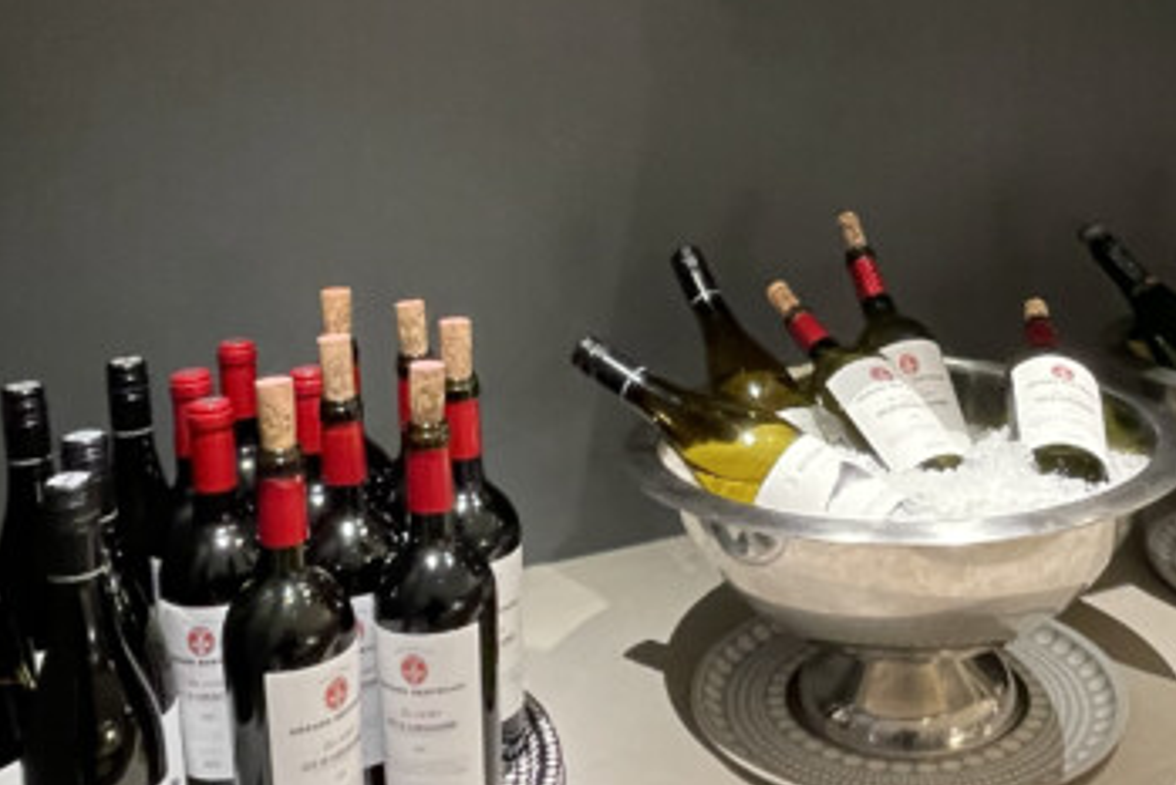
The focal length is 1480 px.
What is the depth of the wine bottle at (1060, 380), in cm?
118.1
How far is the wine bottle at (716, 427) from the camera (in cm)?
131.0
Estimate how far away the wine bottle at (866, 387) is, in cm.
118.7
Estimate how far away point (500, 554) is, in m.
1.101
